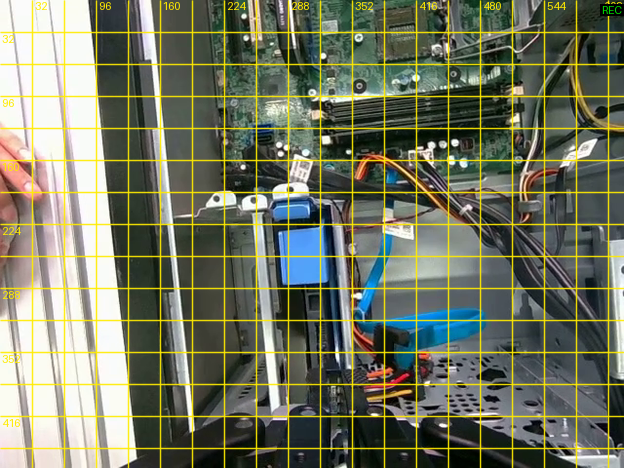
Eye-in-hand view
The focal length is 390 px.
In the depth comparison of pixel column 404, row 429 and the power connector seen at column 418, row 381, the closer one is pixel column 404, row 429.
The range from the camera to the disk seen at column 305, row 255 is 7.2 in.
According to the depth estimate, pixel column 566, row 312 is 7.9 in from the camera.
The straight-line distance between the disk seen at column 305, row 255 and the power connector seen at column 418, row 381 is 3.2 in.
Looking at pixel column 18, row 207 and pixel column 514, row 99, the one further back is pixel column 18, row 207.
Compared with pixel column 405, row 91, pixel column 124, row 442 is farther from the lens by 2.3 in.
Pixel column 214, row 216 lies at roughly 7.9 in from the camera.
